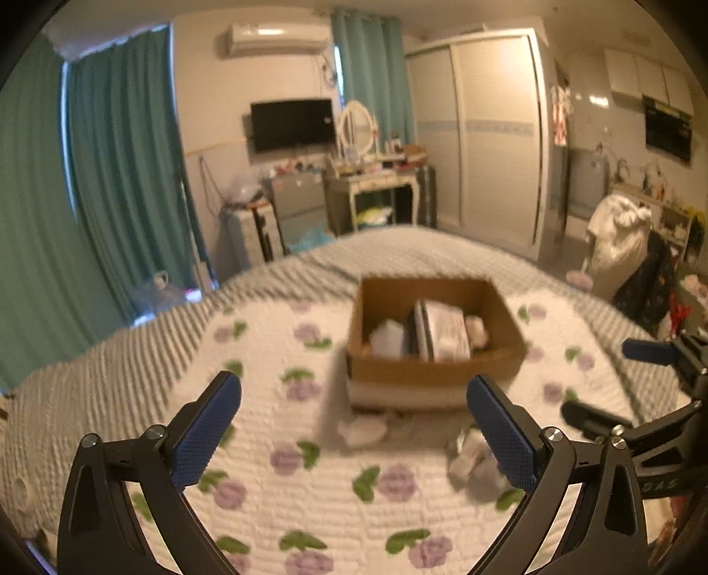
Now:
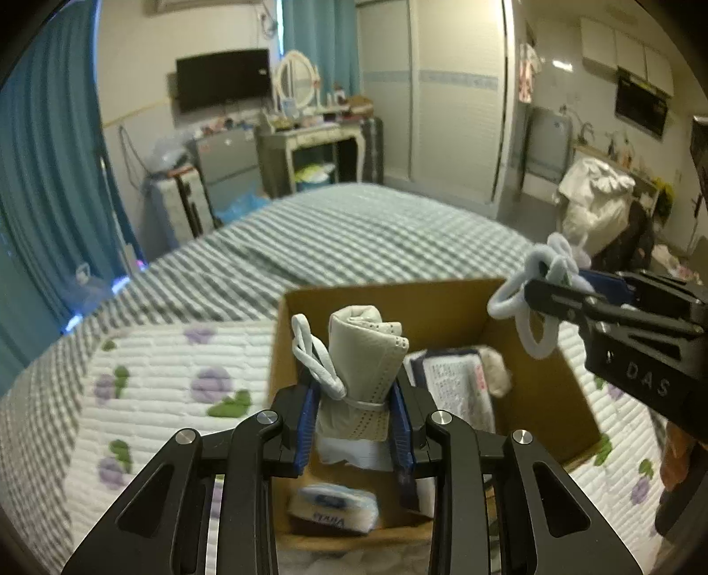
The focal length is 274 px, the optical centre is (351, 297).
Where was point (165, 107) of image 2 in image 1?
[241, 145]
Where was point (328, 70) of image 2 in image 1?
[384, 120]
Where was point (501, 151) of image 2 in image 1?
[539, 195]
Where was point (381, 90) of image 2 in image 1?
[433, 140]
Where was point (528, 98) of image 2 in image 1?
[563, 141]
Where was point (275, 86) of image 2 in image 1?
[338, 133]
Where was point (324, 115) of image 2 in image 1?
[383, 163]
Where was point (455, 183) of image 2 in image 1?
[501, 227]
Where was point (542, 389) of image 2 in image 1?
[502, 335]
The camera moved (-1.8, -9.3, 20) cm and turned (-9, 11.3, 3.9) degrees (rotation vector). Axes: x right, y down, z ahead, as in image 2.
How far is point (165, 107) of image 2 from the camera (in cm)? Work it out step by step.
Same point in image 1: (241, 145)
Lens distortion: too large to triangulate
Depth ≈ 114.5 cm
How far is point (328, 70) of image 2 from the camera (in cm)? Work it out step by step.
Same point in image 1: (384, 120)
Lens distortion: too large to triangulate
Depth ≈ 177.8 cm
